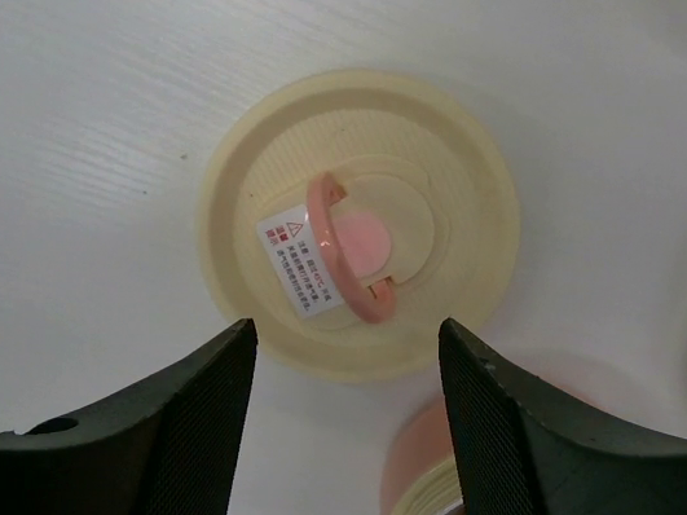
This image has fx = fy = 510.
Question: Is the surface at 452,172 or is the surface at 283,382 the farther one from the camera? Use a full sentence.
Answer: Checking the surface at 452,172 against the surface at 283,382, the farther from the camera turns out to be the surface at 283,382.

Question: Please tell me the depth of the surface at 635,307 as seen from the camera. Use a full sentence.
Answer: Relative to the camera, the surface at 635,307 sits at a depth of 0.204 m.

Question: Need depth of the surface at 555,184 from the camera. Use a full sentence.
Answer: The estimated depth of the surface at 555,184 from the camera is 0.188 m.

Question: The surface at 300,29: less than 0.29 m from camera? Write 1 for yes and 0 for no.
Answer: 1

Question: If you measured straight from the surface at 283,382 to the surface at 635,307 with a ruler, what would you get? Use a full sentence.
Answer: The estimated distance from the surface at 635,307 to the surface at 283,382 is 0.150 m.

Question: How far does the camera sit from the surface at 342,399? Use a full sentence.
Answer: From the lens, the surface at 342,399 is about 0.221 m away.

